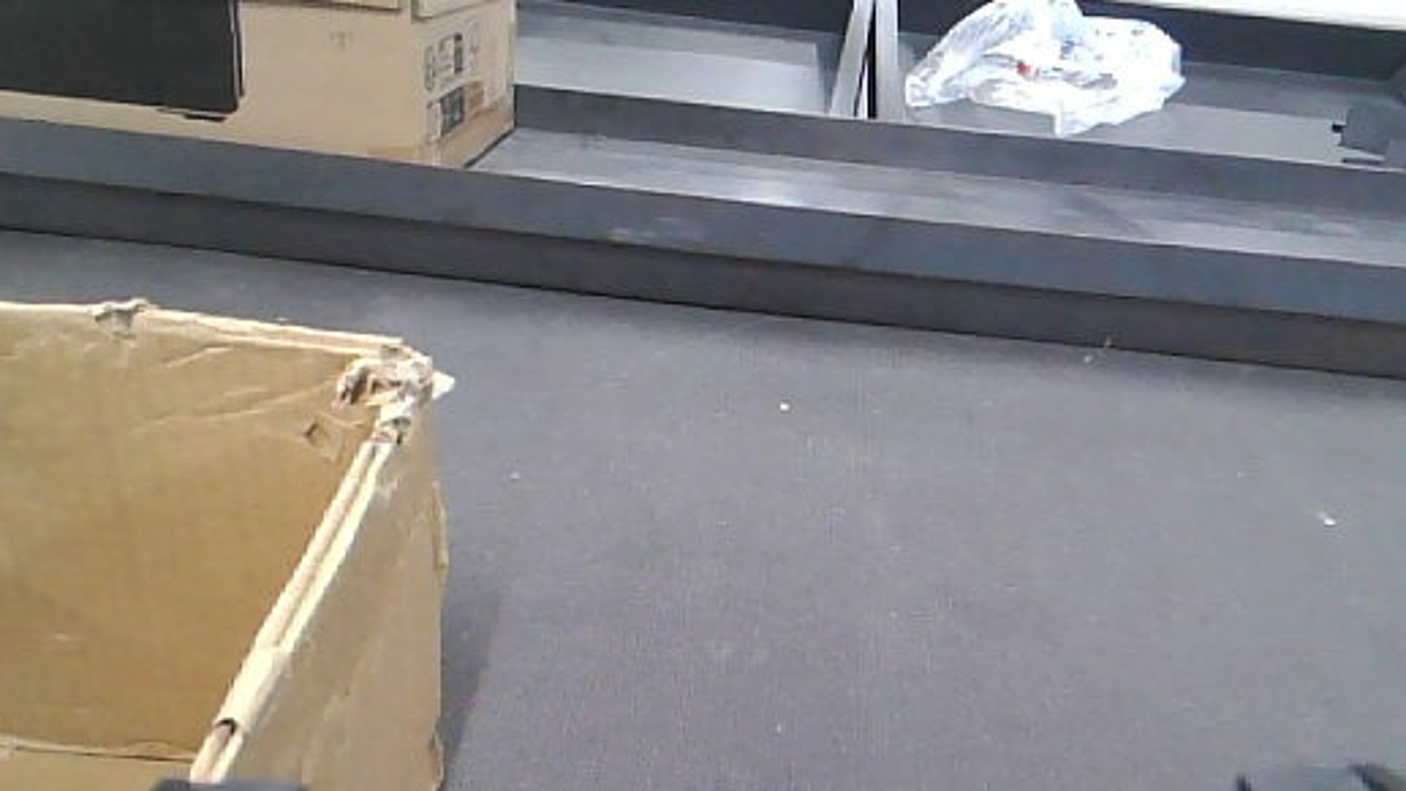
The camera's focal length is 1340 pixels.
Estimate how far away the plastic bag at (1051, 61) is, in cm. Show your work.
Real size: about 28.8 cm
Edges: (941, 41), (1182, 86)
Size in the image = sqrt((1182 - 941)^2 + (86 - 41)^2) = 245 px
Depth = focal length * real size / size in the image = 1340 * 28.8 / 245 = 157.5 cm
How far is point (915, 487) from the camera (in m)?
0.728
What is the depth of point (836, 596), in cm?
64.5
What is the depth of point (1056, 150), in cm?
110.9
